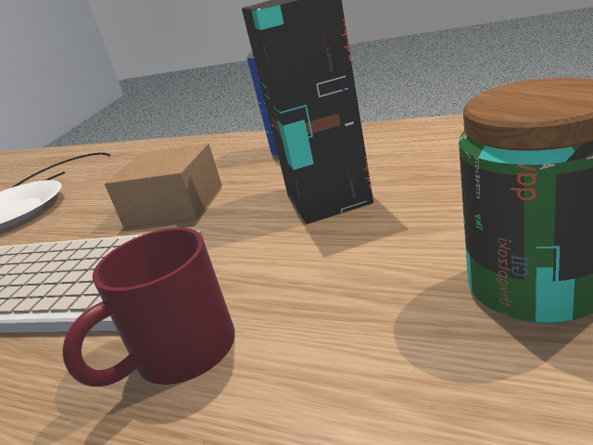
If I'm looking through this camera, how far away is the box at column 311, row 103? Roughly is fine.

42 centimeters

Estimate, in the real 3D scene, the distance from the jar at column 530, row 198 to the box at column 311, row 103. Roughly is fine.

22 centimeters

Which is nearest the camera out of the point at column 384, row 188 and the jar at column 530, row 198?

The jar at column 530, row 198

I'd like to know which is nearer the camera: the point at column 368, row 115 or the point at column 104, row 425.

The point at column 104, row 425

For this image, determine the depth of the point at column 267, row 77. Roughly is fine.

42 centimeters

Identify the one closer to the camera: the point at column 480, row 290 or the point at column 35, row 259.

The point at column 480, row 290

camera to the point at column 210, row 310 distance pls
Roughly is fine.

31 centimeters

